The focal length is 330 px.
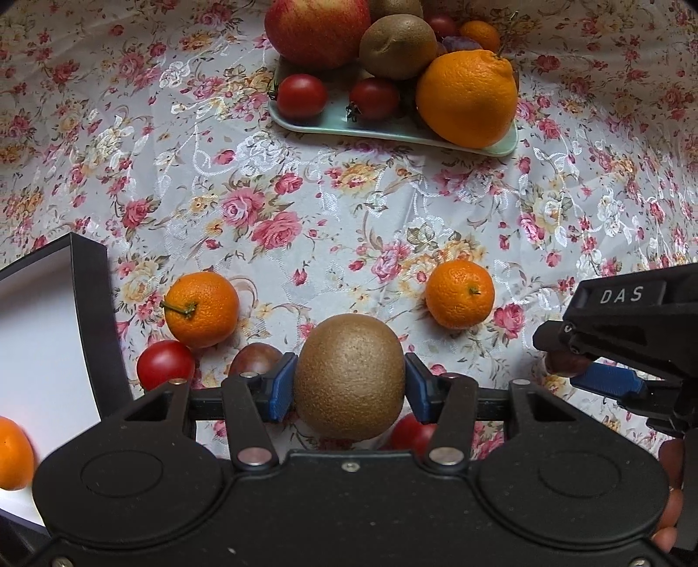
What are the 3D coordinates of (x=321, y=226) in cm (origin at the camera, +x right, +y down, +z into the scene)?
(-1.9, -3.5, 19.3)

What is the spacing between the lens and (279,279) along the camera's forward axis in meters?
0.187

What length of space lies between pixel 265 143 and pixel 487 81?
0.146m

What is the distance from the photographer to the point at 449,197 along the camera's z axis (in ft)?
0.665

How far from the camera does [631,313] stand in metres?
0.074

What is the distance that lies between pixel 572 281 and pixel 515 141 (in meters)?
0.112

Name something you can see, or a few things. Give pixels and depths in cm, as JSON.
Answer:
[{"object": "tomato", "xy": [165, 365], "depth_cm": 15.1}]

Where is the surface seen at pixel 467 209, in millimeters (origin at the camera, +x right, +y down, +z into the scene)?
(76, -49, 202)

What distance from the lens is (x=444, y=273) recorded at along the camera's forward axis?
0.560ft

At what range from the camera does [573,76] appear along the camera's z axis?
218 millimetres

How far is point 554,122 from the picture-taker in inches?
8.83

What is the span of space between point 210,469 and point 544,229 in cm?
24.0

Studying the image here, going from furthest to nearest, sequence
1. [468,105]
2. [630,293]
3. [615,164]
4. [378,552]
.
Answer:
1. [615,164]
2. [468,105]
3. [630,293]
4. [378,552]

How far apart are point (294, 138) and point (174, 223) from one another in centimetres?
9.8

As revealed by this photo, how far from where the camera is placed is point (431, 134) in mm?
204

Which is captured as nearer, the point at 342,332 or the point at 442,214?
the point at 342,332

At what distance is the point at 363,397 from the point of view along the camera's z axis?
11.6cm

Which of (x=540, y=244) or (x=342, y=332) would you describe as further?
(x=540, y=244)
